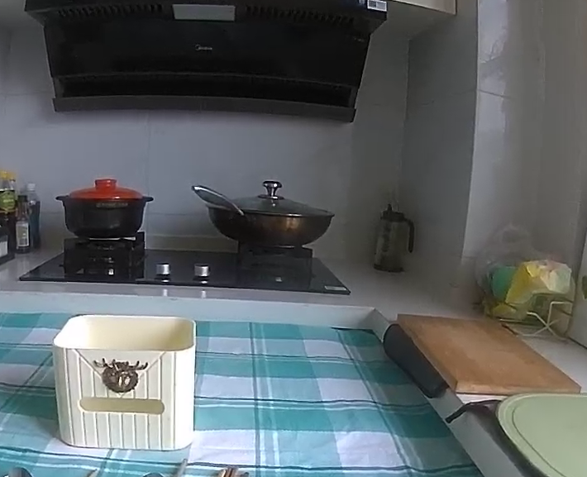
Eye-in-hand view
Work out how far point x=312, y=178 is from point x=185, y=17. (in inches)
24.4

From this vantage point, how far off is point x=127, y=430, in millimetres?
519

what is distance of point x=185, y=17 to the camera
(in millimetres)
1256

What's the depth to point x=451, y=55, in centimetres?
123.1

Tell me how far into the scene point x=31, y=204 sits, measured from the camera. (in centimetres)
140.2

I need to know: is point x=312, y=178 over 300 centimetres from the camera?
No

